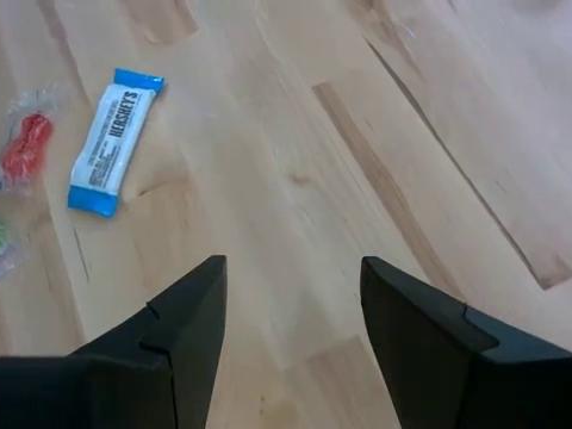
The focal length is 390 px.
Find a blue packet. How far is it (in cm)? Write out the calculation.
Pixel: (113, 141)
Edges: (85, 211), (138, 73)
Apparent size = √((138 − 85)² + (211 − 73)²) = 148 px
True size ≈ 9.4 cm
Distance = focal length × true size ÷ apparent size = 390 × 9.4 ÷ 148 = 24.8 cm
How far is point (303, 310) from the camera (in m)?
0.20
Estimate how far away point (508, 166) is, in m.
0.20
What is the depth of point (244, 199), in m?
0.22
